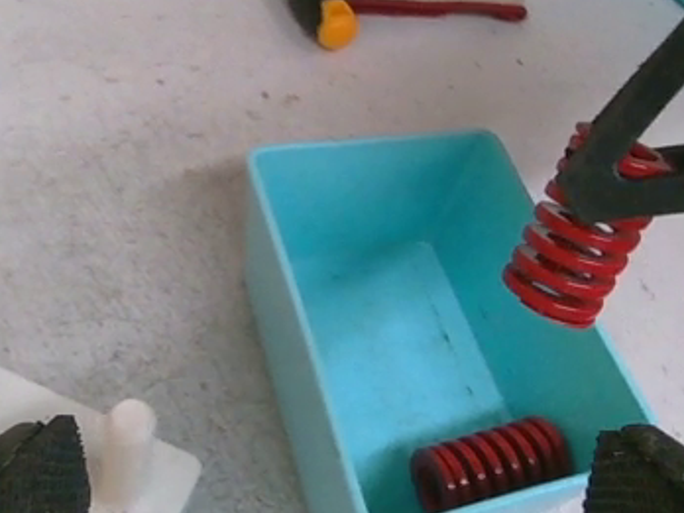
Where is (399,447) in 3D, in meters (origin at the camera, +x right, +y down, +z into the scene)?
(0.023, 0.074, 0.305)

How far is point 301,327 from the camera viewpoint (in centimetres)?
24.4

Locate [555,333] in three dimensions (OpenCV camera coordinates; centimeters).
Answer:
(8.0, 2.8, 29.1)

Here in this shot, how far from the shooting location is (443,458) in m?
0.28

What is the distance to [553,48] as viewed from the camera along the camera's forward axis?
49.0cm

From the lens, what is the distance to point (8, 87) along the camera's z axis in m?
0.37

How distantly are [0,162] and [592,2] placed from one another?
16.10 inches

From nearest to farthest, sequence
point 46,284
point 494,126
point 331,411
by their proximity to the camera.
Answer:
1. point 331,411
2. point 46,284
3. point 494,126

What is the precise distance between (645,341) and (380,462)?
0.15 m

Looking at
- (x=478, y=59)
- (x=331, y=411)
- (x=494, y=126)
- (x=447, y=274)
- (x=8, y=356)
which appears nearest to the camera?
(x=331, y=411)

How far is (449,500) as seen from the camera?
27.2 centimetres

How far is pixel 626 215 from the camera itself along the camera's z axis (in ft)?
0.65

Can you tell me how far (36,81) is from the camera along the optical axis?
37.3 centimetres

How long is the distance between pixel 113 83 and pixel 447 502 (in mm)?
256

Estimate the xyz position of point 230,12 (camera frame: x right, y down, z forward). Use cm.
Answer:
(-6.4, -14.1, 43.6)

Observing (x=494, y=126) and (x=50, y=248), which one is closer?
(x=50, y=248)

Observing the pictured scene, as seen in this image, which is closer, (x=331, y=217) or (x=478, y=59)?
(x=331, y=217)

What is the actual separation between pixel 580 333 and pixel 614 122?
111mm

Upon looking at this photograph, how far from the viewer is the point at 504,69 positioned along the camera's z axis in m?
0.47

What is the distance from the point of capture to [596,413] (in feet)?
0.90

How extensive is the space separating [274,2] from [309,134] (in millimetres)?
107

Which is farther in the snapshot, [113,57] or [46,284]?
[113,57]

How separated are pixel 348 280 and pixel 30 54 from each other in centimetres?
20.1
